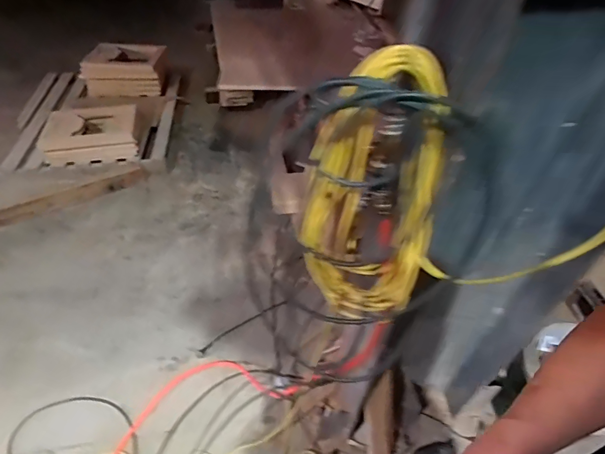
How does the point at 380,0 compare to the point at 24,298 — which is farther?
the point at 380,0

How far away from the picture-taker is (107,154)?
2149mm

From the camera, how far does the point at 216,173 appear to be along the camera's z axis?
85.94 inches

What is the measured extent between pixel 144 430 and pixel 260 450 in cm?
38.7

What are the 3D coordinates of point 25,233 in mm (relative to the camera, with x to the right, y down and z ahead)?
(-1312, 29, 1826)

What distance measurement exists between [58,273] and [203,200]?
2.619 ft

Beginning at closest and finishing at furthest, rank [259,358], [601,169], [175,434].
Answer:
1. [601,169]
2. [175,434]
3. [259,358]

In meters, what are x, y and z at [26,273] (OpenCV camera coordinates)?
(-1.209, 0.204, 1.689)

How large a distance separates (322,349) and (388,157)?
41.26 inches

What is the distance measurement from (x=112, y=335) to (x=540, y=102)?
5.257 ft

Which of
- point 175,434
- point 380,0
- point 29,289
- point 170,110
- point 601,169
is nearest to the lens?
point 601,169

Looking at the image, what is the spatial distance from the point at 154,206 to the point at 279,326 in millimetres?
1071

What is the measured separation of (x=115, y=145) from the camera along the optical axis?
214.3 cm

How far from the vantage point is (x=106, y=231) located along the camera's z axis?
6.324ft

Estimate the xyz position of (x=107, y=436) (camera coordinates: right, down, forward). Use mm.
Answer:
(-637, 686, 1263)

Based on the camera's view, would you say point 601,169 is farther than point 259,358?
No

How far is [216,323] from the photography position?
1775 millimetres

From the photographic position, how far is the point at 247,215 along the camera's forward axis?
1.977m

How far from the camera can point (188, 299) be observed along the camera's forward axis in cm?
178.3

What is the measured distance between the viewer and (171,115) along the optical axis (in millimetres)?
2480

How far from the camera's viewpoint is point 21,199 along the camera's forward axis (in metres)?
2.117

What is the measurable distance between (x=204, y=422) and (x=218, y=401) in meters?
0.076
